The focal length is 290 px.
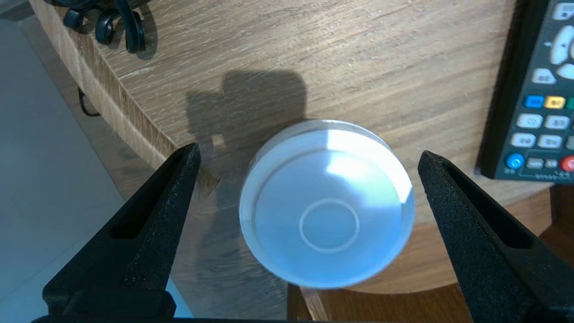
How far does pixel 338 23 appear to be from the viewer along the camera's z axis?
159 millimetres

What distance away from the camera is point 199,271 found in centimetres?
95.8

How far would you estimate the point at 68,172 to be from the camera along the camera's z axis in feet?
2.504

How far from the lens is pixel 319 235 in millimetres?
124

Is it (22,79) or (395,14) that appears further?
(22,79)

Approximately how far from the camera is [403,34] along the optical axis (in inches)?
6.28

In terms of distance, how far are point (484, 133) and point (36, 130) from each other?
0.903 metres

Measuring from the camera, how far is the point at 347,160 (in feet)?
0.387

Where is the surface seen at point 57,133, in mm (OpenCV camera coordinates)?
(-602, -81, 768)

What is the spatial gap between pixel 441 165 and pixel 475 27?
100 millimetres

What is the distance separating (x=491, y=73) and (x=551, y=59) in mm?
25

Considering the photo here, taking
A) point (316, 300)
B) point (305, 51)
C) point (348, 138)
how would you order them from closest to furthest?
point (348, 138) < point (305, 51) < point (316, 300)

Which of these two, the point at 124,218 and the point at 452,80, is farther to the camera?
the point at 452,80

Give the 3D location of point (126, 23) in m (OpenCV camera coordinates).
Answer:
(-0.081, -0.072, 0.148)

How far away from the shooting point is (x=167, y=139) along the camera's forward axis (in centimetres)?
18.4

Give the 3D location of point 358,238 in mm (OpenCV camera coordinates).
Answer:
(30, 32, 125)

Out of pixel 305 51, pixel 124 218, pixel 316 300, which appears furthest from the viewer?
pixel 316 300

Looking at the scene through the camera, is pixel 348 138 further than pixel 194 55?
No

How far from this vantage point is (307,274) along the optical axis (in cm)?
13.1

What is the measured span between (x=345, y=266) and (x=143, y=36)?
15.5 centimetres

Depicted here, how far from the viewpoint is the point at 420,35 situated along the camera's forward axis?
0.160 m

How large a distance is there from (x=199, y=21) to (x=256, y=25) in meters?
0.032

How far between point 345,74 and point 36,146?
81.9 cm
